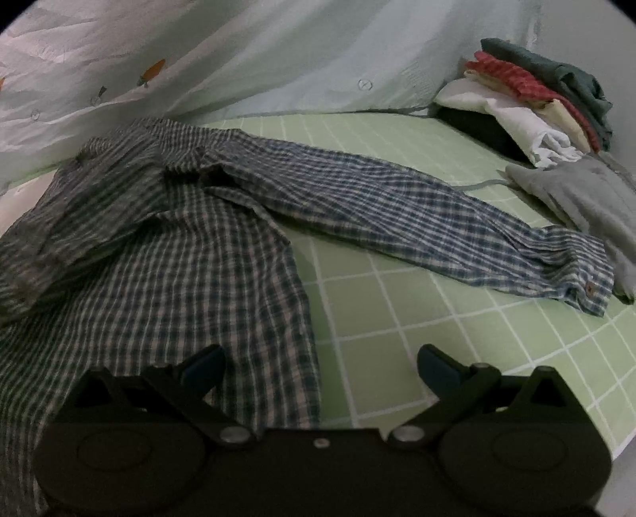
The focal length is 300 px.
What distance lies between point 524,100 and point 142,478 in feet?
1.813

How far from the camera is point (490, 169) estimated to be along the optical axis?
0.370 metres

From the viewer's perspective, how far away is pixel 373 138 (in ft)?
1.441

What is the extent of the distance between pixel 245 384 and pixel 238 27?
58.6 centimetres

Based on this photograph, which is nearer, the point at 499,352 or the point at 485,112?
the point at 499,352

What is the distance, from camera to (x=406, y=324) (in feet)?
0.549

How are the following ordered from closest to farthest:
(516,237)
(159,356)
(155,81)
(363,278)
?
(159,356) → (363,278) → (516,237) → (155,81)

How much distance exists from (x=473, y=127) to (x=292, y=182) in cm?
45.1

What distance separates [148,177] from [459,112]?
1.937 feet

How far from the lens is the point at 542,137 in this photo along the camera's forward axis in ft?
1.113

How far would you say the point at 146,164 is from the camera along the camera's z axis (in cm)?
26.5

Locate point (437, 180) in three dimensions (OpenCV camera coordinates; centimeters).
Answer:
(11.5, -10.0, 28.6)

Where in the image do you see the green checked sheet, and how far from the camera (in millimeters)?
[397, 358], 151 millimeters

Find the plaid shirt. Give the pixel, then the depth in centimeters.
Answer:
(190,271), 19.9 centimeters

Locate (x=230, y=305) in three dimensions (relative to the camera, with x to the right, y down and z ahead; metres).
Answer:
(-0.059, 0.018, 0.175)

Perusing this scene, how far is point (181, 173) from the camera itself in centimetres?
29.1

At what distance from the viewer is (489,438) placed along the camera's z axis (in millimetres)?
49

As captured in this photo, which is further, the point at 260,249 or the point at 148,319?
the point at 260,249

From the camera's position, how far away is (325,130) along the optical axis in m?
0.467
